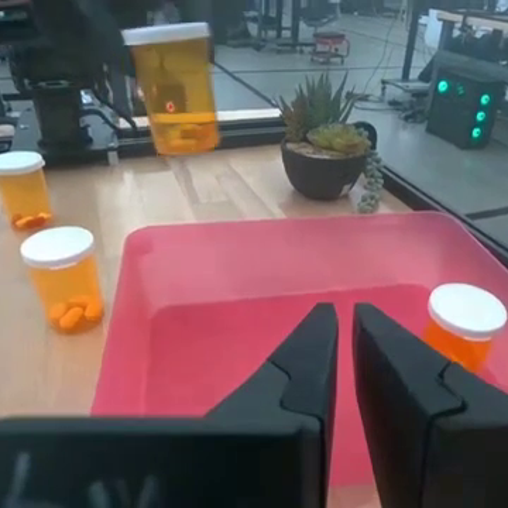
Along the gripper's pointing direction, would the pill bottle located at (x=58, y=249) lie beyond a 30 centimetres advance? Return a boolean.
false
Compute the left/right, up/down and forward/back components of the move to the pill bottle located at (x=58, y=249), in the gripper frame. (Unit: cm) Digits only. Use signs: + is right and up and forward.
-17.2, -4.8, 18.4
